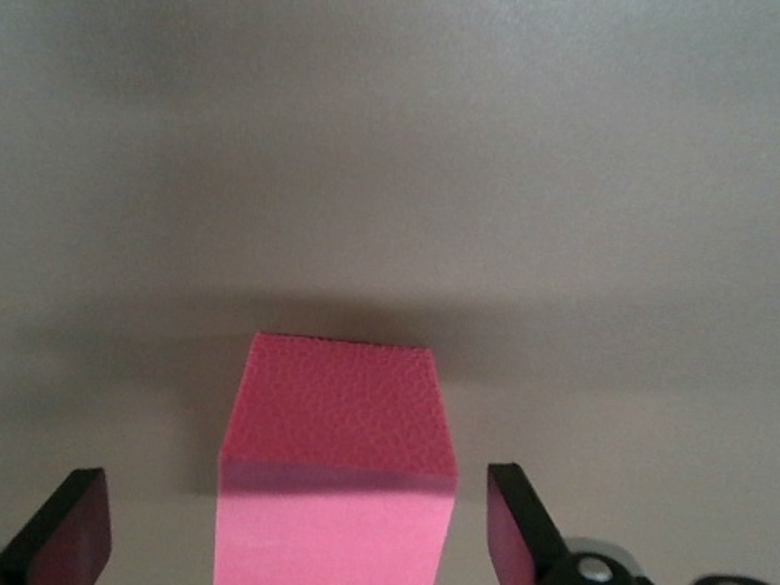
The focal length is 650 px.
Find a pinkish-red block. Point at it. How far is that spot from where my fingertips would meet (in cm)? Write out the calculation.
Where the fingertips would meet: at (300, 474), depth ≈ 16.4 cm
Pinkish-red block: at (335, 457), depth ≈ 16.0 cm
Ahead = object depth - fingertip depth = 16.0 - 16.4 = -0.4 cm
Right of the fingertips ≈ 0.9 cm
Down from the fingertips ≈ -0.6 cm
Straight-line distance = sqrt(ahead^2 + right^2 + down^2) = sqrt((-0.4)^2 + 0.9^2 + (-0.6)^2) = 1.2 cm
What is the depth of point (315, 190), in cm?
19.4
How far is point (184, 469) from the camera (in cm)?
23.9
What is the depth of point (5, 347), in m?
0.220
